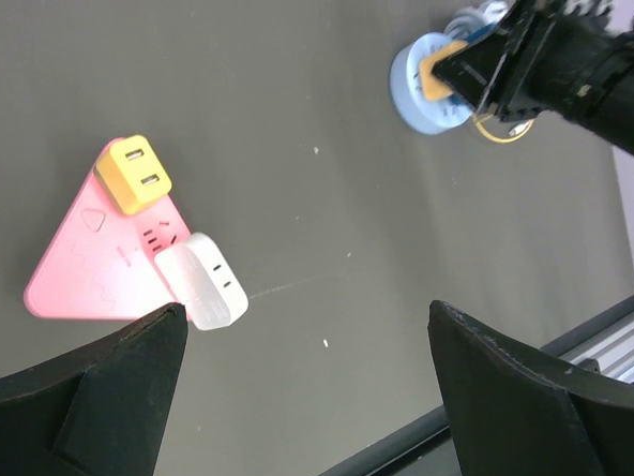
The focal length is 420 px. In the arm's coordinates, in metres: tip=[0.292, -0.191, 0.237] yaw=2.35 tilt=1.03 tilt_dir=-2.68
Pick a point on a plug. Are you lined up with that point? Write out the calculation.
Plug: at (130, 170)
Going straight down, the gripper lands at: (208, 303)
Error right in the image ≈ -0.052 m
Error up in the image ≈ 0.082 m
Image right, in the arm's axes = (cos(yaw), sin(yaw)) = (cos(2.35), sin(2.35)) = (-0.703, 0.711)
Image up, in the arm's axes = (-sin(yaw), cos(yaw)) = (-0.711, -0.703)
Move = error right · image right + error up · image up = -0.052 · (-0.703, 0.711) + 0.082 · (-0.711, -0.703) = (-0.022, -0.095) m
New position = tip + move = (0.292, -0.191) + (-0.022, -0.095) = (0.270, -0.286) m
Length of the move = √((-0.022)² + (-0.095)²) = 0.098 m
Lined up (within 0.02 m)? 0.098 ≥ 0.02, so no
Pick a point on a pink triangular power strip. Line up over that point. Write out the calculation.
Pink triangular power strip: at (96, 272)
Going straight down, the gripper lands at: (208, 303)
Error right in the image ≈ -0.068 m
Error up in the image ≈ 0.021 m
Image right, in the arm's axes = (cos(yaw), sin(yaw)) = (cos(2.35), sin(2.35)) = (-0.703, 0.711)
Image up, in the arm's axes = (-sin(yaw), cos(yaw)) = (-0.711, -0.703)
Move = error right · image right + error up · image up = -0.068 · (-0.703, 0.711) + 0.021 · (-0.711, -0.703) = (0.033, -0.063) m
New position = tip + move = (0.292, -0.191) + (0.033, -0.063) = (0.325, -0.254) m
Length of the move = √(0.033² + (-0.063)²) = 0.071 m
Lined up already (within 0.02 m)? 0.071 ≥ 0.02, so no
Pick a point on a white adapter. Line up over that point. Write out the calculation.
White adapter: at (201, 279)
Going straight down, the gripper lands at: (208, 303)
Error right in the image ≈ -0.006 m
Error up in the image ≈ 0.017 m
Image right, in the arm's axes = (cos(yaw), sin(yaw)) = (cos(2.35), sin(2.35)) = (-0.703, 0.711)
Image up, in the arm's axes = (-sin(yaw), cos(yaw)) = (-0.711, -0.703)
Move = error right · image right + error up · image up = -0.006 · (-0.703, 0.711) + 0.017 · (-0.711, -0.703) = (-0.008, -0.016) m
New position = tip + move = (0.292, -0.191) + (-0.008, -0.016) = (0.284, -0.207) m
Length of the move = √((-0.008)² + (-0.016)²) = 0.018 m
Lined up already (within 0.02 m)? 0.018 < 0.02, so yes
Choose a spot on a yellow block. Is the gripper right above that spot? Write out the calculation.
Yellow block: at (434, 90)
Going straight down, the gripper lands at: (208, 303)
Error right in the image ≈ 0.233 m
Error up in the image ≈ 0.211 m
Image right, in the arm's axes = (cos(yaw), sin(yaw)) = (cos(2.35), sin(2.35)) = (-0.703, 0.711)
Image up, in the arm's axes = (-sin(yaw), cos(yaw)) = (-0.711, -0.703)
Move = error right · image right + error up · image up = 0.233 · (-0.703, 0.711) + 0.211 · (-0.711, -0.703) = (-0.314, 0.017) m
New position = tip + move = (0.292, -0.191) + (-0.314, 0.017) = (-0.022, -0.174) m
Length of the move = √((-0.314)² + 0.017²) = 0.314 m
Lined up (within 0.02 m)? 0.314 ≥ 0.02, so no
